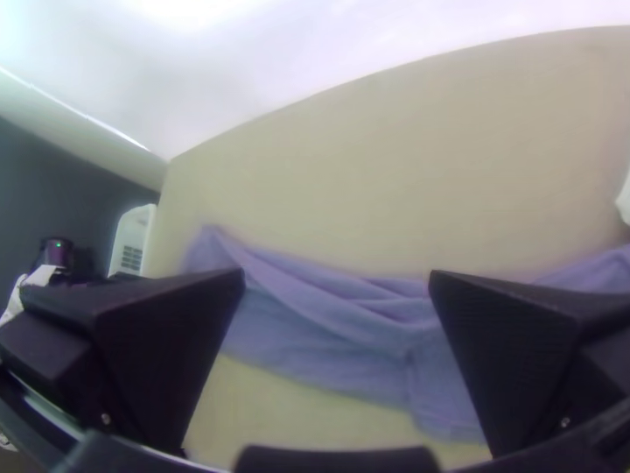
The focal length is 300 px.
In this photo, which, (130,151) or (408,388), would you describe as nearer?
(408,388)

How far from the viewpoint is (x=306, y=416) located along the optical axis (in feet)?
1.00

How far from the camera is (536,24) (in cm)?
28.7

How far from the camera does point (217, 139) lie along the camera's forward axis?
1.933 ft

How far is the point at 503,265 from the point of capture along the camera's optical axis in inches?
8.84

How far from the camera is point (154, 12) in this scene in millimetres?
385

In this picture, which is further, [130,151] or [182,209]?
[130,151]

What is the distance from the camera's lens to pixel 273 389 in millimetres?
343

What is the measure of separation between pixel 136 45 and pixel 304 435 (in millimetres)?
759

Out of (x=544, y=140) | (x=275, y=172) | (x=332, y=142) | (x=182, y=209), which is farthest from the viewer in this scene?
(x=182, y=209)

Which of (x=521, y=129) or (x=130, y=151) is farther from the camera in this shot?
(x=130, y=151)

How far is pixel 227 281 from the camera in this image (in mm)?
95

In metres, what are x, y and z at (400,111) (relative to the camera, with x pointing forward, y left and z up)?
(0.328, -0.102, 0.149)

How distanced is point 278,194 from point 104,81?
2.165 feet

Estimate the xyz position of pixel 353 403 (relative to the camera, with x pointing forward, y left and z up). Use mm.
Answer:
(278, -36, -175)

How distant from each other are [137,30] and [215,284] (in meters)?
0.64

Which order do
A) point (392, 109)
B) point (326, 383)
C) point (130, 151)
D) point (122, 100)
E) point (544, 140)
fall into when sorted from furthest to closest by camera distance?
point (130, 151) > point (122, 100) > point (392, 109) > point (326, 383) > point (544, 140)

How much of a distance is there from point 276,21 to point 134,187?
144.1 centimetres

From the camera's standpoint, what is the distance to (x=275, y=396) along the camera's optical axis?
0.34 metres

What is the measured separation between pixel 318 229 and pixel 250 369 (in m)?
0.21

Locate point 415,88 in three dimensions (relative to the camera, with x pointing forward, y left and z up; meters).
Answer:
(0.322, -0.122, 0.180)

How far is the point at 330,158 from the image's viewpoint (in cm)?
37.8

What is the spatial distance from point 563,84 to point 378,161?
23.7 cm
